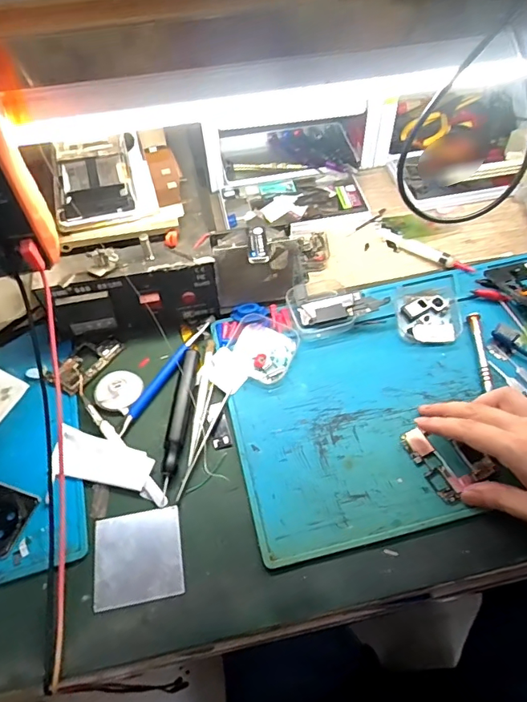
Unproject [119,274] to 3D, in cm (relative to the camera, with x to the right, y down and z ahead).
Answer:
(-12.9, -6.9, 43.5)

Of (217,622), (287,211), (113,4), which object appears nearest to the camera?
(113,4)

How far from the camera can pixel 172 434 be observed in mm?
431

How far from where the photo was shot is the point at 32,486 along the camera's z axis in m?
0.417

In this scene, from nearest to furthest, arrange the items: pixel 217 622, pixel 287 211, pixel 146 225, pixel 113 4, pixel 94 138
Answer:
pixel 113 4 → pixel 217 622 → pixel 146 225 → pixel 94 138 → pixel 287 211

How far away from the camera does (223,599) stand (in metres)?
0.367

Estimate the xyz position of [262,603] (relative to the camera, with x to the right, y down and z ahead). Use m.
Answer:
(-0.001, 0.187, 0.363)

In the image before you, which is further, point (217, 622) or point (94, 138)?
point (94, 138)

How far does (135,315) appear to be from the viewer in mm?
499

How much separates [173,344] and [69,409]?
117 millimetres

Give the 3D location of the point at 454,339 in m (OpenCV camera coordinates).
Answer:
(0.190, -0.012, 0.484)

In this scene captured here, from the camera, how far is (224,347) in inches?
19.03

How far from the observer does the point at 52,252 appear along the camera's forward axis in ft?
1.217

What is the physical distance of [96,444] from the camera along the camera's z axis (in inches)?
17.07

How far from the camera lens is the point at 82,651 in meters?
0.351

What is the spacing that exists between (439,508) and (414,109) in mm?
562

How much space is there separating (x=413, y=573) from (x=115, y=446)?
26.6 cm

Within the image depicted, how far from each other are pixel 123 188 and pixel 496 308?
39.2 centimetres

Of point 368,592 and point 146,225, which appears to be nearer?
point 368,592

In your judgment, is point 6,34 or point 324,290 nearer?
point 6,34

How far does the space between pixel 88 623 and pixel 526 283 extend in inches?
20.23

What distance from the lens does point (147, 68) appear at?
0.317 meters

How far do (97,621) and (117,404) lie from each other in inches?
7.08
